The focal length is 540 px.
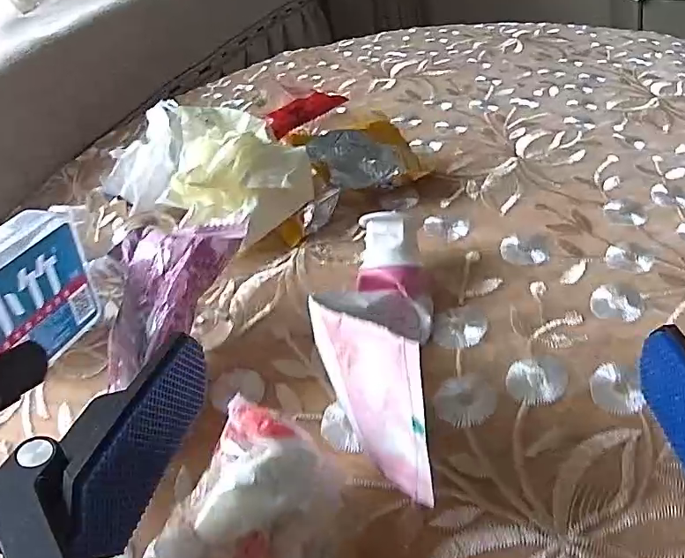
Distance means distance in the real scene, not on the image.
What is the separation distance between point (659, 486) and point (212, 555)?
0.143 meters

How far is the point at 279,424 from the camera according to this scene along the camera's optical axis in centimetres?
15.3

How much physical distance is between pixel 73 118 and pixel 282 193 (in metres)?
0.333

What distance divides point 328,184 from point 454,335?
4.66 inches

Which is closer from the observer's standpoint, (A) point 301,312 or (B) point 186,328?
(B) point 186,328

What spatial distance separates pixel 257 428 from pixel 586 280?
0.538 feet

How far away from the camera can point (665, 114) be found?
0.337 m

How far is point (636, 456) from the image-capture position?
0.164 meters

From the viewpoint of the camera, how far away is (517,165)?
0.322m

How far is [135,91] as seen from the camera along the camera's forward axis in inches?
22.54

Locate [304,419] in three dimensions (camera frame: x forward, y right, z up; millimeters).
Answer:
(211, -16, -56)

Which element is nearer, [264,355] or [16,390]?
[16,390]

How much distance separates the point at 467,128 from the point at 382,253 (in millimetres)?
182

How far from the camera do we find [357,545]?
0.166 m

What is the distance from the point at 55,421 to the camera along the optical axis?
0.749ft

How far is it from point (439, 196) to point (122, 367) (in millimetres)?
198

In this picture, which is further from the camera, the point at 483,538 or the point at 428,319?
the point at 428,319

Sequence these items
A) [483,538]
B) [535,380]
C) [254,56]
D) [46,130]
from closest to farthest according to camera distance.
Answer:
[483,538] < [535,380] < [46,130] < [254,56]

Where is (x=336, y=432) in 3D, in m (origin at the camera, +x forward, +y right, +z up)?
(0.203, -0.004, -0.059)

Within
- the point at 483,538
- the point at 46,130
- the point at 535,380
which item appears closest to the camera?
the point at 483,538

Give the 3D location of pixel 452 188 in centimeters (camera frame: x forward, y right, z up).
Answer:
(31.5, 6.5, 5.4)

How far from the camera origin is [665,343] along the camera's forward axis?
95 millimetres

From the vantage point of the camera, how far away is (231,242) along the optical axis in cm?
21.7
